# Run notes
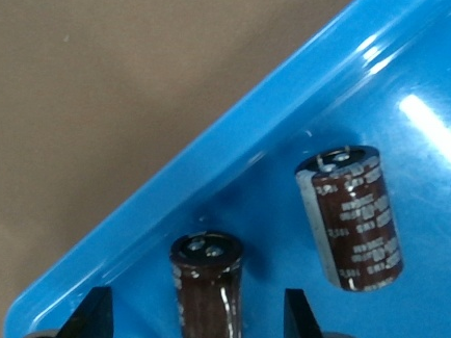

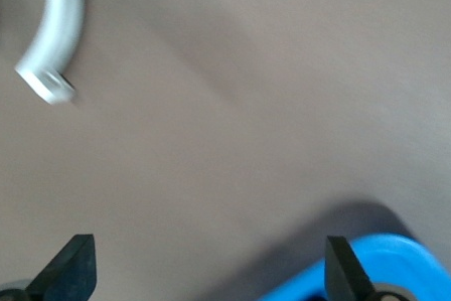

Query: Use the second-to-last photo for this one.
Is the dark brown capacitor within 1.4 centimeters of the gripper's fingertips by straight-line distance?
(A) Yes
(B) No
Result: (B) No
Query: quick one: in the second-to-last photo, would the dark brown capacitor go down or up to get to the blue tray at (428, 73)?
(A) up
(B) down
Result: (A) up
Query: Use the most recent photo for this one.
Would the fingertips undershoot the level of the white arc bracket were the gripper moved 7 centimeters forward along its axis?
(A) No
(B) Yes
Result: (B) Yes
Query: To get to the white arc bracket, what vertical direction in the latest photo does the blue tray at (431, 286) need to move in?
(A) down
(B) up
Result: (B) up
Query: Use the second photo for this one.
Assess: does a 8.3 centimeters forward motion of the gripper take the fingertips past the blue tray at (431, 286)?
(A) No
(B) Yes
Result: (A) No
